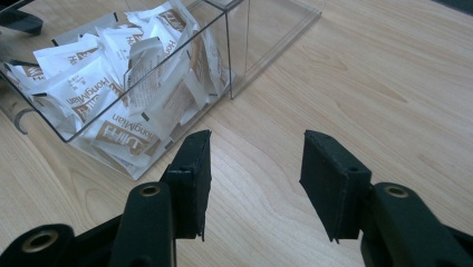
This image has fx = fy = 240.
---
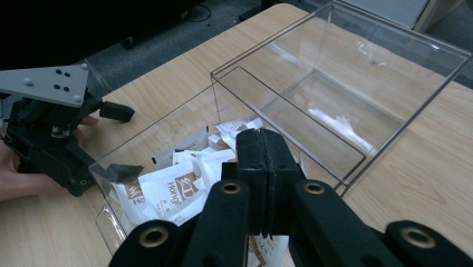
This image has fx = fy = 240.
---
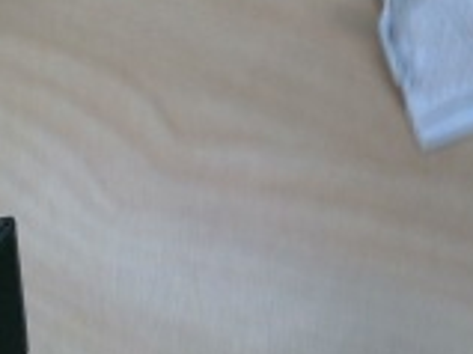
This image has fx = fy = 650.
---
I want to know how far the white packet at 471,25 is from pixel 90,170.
11.1 cm

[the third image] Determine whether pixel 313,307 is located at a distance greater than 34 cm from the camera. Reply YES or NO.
NO

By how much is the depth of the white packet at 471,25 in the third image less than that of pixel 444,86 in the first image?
9.2 cm

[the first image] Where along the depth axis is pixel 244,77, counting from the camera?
27.4 cm

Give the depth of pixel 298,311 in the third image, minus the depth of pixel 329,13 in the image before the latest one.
-14.8 cm

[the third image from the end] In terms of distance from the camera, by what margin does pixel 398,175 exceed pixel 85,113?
4.0 cm

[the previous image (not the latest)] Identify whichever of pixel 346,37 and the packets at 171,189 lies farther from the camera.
pixel 346,37

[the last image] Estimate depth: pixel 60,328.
15.8 cm

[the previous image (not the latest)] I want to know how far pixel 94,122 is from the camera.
32.8 cm

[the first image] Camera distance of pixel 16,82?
20.0 cm

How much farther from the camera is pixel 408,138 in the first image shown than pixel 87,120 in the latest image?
5.2 cm

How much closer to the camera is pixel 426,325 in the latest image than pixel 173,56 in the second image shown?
115.0 cm

